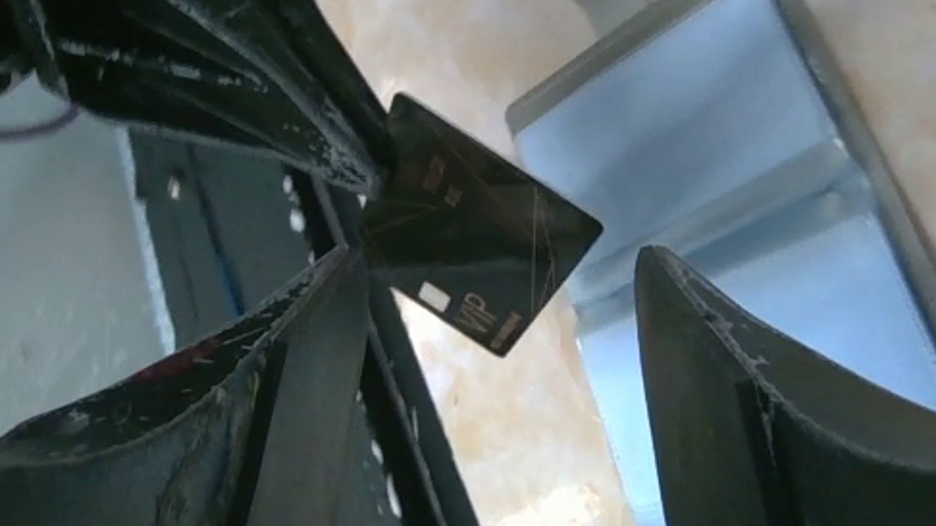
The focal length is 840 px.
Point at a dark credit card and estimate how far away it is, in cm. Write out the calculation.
Pixel: (478, 241)
Endpoints: (387, 181), (554, 293)
Apparent span = √((554 − 387)² + (293 − 181)²) = 201 px
Physical span ≈ 4.7 cm
Depth = focal length × physical span / apparent span = 840 × 4.7 / 201 = 19.6 cm
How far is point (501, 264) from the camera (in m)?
0.191
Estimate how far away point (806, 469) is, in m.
0.065
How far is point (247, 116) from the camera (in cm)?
20.1
